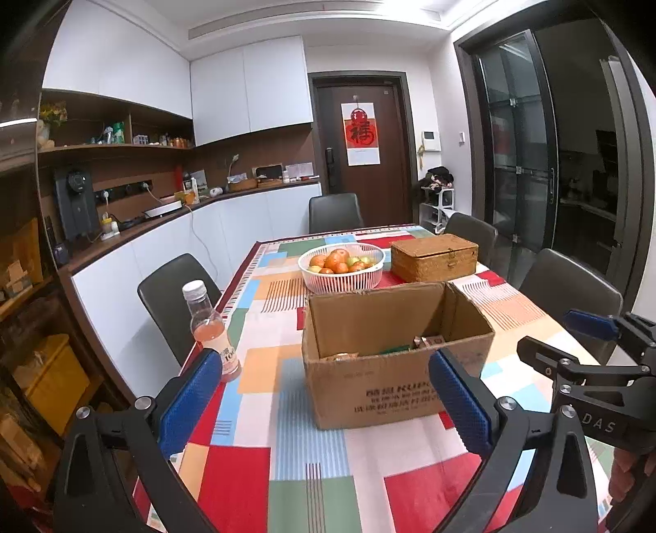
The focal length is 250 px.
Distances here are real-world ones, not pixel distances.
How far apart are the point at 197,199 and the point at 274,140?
35.89 inches

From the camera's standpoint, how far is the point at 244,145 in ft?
6.605

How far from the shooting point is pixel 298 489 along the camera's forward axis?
237 millimetres

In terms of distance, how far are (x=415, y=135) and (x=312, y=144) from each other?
1029 millimetres

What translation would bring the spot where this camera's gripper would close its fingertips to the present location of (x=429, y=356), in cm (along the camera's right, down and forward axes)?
(11.5, 5.0, 12.2)

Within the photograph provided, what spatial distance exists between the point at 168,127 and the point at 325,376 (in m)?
2.345

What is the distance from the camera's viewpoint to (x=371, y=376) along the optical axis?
0.867 ft

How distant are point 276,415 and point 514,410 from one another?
36.9 cm

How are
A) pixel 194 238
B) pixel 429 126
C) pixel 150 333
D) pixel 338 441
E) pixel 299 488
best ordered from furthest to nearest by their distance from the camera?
pixel 429 126
pixel 194 238
pixel 150 333
pixel 338 441
pixel 299 488

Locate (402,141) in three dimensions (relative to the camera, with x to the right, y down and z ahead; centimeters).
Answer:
(80.5, -143.1, 225.2)

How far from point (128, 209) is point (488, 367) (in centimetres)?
195.8

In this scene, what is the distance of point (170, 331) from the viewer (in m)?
0.731

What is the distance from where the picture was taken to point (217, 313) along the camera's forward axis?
0.414 metres

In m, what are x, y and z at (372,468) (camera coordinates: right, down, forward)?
(0.061, 0.246, 0.256)

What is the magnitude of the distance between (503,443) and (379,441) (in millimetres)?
304

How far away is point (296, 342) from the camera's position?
52.4cm

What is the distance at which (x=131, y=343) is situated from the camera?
2.627 ft

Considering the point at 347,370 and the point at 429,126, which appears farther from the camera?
the point at 429,126

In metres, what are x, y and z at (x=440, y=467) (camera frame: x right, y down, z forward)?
(0.150, 0.245, 0.235)

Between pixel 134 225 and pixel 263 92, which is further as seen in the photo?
pixel 263 92

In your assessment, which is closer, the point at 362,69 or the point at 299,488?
the point at 299,488

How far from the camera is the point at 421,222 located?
2427 mm

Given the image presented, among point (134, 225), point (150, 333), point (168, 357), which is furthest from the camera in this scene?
point (134, 225)

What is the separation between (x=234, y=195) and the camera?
76.35 inches

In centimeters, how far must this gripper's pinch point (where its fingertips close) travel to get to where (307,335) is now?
18.8

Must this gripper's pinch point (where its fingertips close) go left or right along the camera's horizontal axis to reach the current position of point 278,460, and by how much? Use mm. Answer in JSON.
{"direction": "left", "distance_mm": 64}

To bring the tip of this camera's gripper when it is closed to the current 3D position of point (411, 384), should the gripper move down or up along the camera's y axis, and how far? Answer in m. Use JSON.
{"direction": "down", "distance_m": 0.093}
